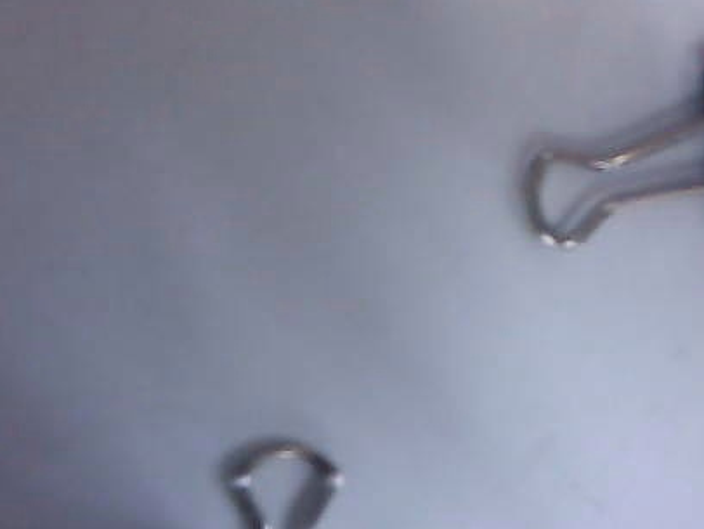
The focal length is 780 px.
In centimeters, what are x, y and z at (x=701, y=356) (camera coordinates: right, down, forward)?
(5.4, 1.4, 12.5)

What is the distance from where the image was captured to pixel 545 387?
0.379 ft

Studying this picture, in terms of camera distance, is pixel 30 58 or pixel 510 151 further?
pixel 510 151

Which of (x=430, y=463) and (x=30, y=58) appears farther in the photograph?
(x=430, y=463)

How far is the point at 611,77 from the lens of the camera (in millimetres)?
116

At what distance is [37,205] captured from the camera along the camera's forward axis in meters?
0.091

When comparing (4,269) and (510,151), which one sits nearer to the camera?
(4,269)

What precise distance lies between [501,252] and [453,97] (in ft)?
0.073

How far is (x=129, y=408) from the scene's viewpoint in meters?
0.096

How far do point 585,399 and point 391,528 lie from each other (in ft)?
0.114

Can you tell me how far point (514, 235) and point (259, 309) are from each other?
38 millimetres

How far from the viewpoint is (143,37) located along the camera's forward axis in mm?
94

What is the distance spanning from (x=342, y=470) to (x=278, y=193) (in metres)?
0.038

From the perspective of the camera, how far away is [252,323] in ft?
0.329

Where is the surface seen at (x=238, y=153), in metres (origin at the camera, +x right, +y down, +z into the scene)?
(-0.014, -0.014, 0.098)

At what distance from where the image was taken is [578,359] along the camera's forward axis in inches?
4.61

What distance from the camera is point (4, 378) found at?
0.091 m

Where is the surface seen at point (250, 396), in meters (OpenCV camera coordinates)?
(-0.013, 0.017, 0.101)

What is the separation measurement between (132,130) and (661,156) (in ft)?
0.248

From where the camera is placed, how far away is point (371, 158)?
104 mm

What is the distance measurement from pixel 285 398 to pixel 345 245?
22mm
